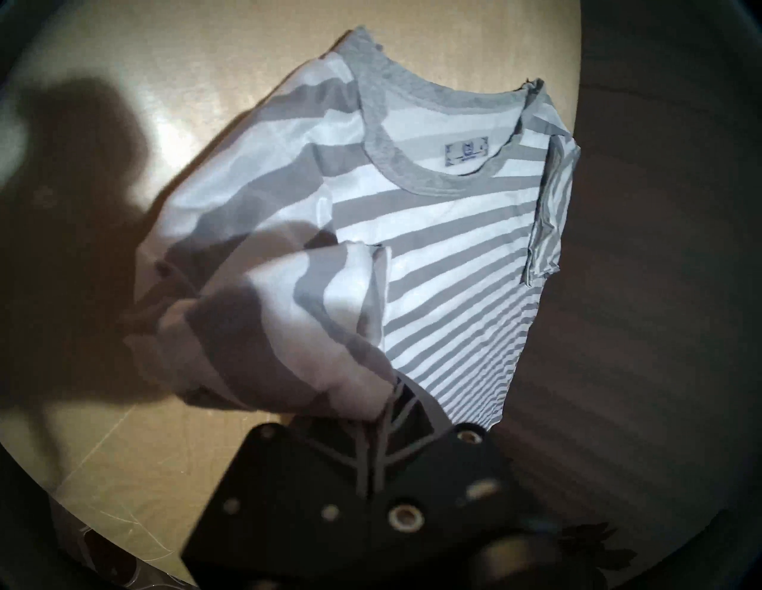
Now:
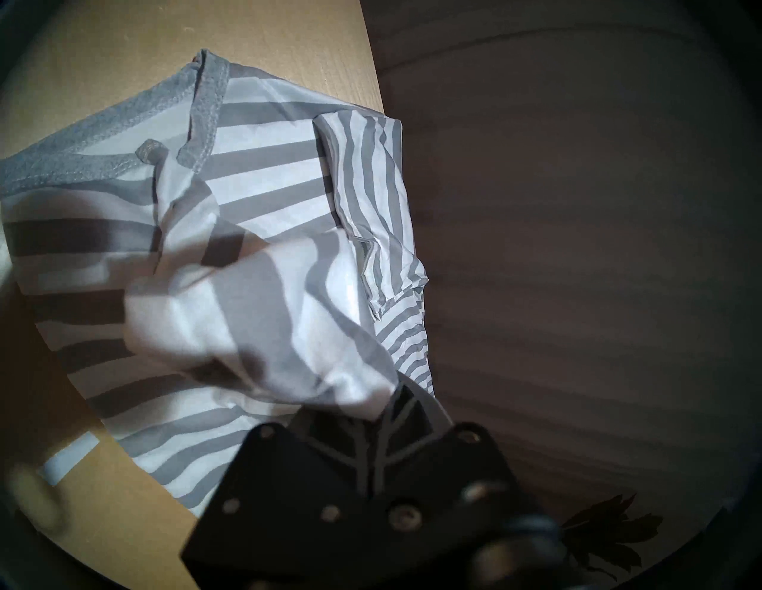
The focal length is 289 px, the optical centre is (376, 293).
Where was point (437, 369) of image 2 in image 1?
hidden
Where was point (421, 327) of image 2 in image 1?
[536, 305]
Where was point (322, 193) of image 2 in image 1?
[537, 185]
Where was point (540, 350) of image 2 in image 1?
[584, 368]
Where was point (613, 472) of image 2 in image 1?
[606, 500]
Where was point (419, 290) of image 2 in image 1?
[547, 276]
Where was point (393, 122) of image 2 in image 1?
[578, 148]
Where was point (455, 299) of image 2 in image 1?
hidden
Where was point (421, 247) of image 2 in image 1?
hidden
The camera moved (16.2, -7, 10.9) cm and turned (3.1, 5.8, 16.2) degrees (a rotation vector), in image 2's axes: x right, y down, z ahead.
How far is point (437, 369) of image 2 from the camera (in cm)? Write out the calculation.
In image 1: hidden, so can't triangulate
Depth ≈ 125.9 cm
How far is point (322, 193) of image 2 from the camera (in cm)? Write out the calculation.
In image 1: (537, 185)
Lens distortion: too large to triangulate
Depth ≈ 23.6 cm
